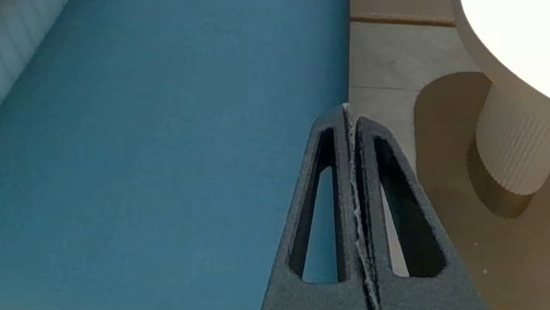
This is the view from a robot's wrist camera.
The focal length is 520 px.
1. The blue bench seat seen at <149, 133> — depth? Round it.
I'd estimate 0.74m.
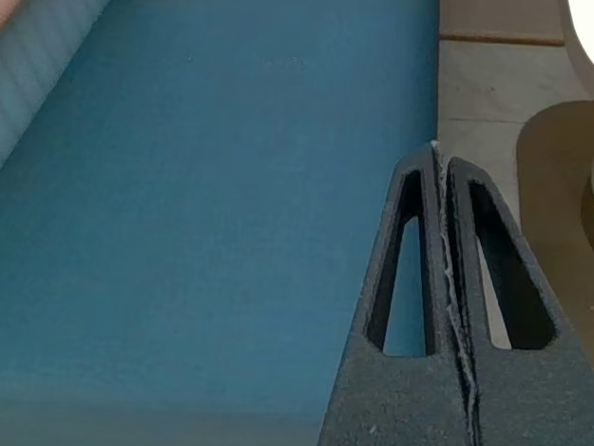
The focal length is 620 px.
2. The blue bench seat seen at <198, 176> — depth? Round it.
I'd estimate 0.75m.
